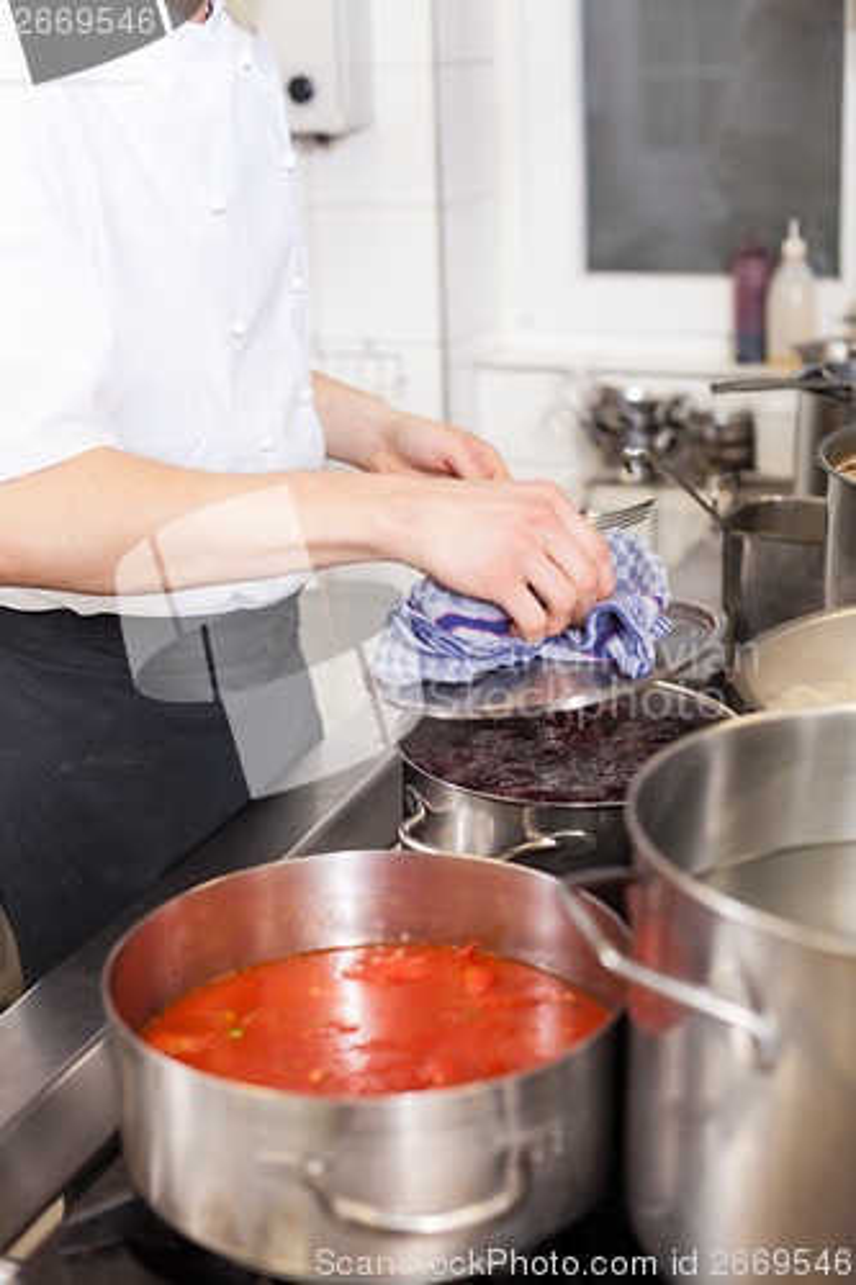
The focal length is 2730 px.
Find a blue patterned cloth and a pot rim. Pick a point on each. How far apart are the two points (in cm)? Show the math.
Blue patterned cloth: at (492, 646), depth ≈ 213.8 cm
Pot rim: at (343, 1098), depth ≈ 170.0 cm
Gap in the image plane ≈ 29.9 cm
Depth gap = 213.8 − 170.0 = 43.8 cm
Total distance = √(gap in the image plane² + depth gap²) = √(29.9² + 43.8²) = 53.0 cm
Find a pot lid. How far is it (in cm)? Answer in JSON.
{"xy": [564, 677], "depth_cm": 213.1}
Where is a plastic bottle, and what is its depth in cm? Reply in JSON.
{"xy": [790, 301], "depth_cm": 423.7}
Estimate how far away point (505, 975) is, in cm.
191.1
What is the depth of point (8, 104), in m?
2.275
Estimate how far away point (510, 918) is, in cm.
192.0
